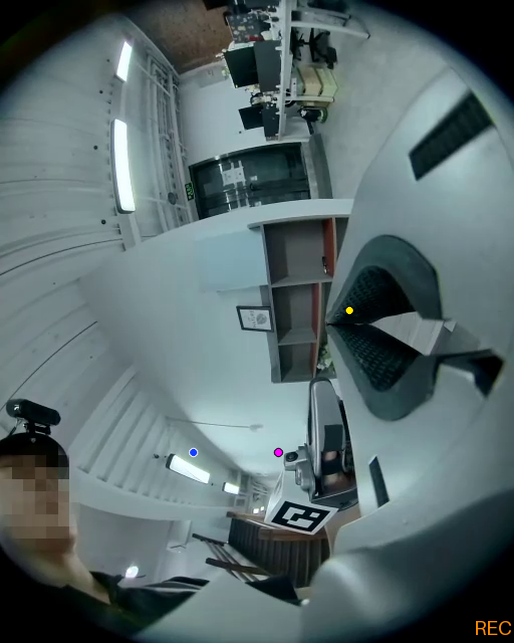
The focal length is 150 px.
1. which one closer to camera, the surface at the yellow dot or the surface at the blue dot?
surface at the yellow dot
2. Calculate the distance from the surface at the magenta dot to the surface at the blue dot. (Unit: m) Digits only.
1.53
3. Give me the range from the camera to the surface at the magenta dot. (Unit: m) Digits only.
2.00
